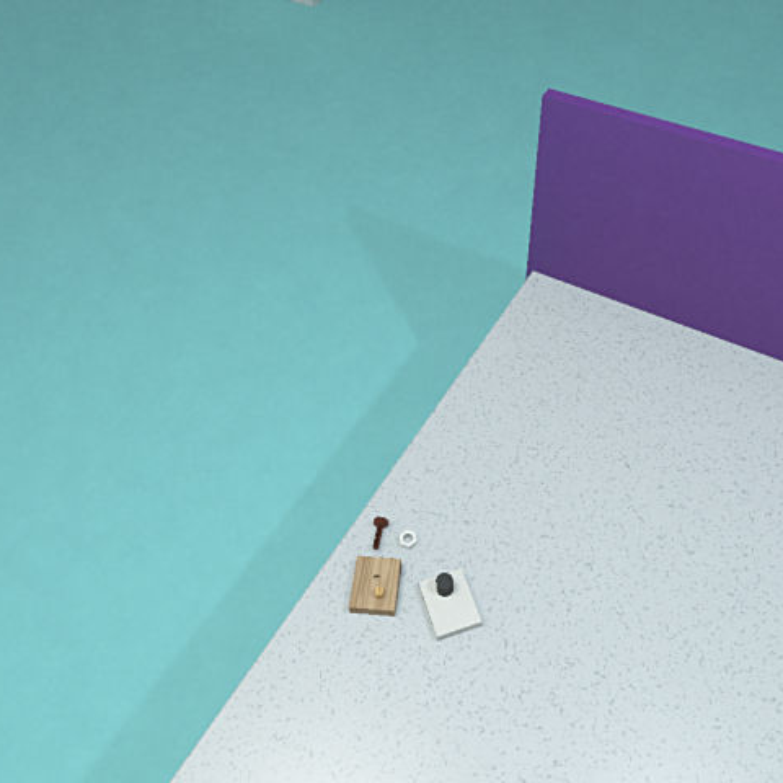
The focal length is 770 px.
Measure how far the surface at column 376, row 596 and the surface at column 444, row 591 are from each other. 7.8 cm
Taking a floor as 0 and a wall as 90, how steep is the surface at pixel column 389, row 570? 1 deg
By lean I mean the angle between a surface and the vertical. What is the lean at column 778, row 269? 0 deg
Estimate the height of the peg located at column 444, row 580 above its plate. 2.3 cm
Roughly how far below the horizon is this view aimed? 52 deg
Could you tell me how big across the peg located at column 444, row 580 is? 2.0 cm
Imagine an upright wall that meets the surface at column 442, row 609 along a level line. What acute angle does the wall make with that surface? 90 deg
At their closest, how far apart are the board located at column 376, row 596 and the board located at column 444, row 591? 2.3 cm
